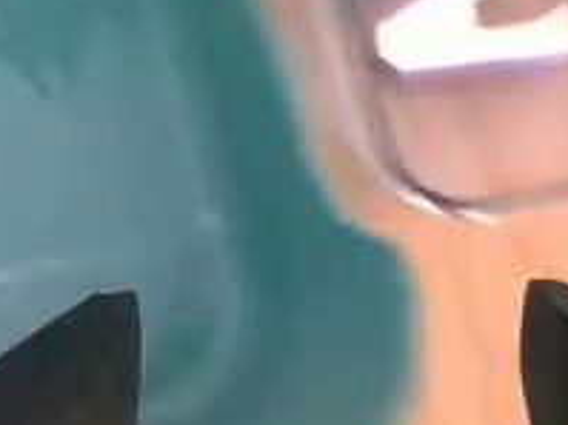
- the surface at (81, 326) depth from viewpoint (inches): 3.5
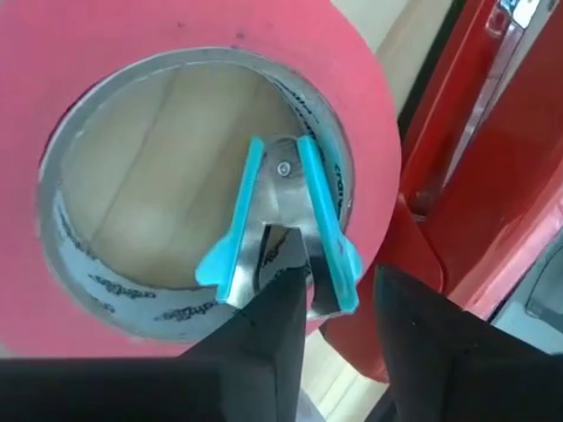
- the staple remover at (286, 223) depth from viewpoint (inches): 4.1
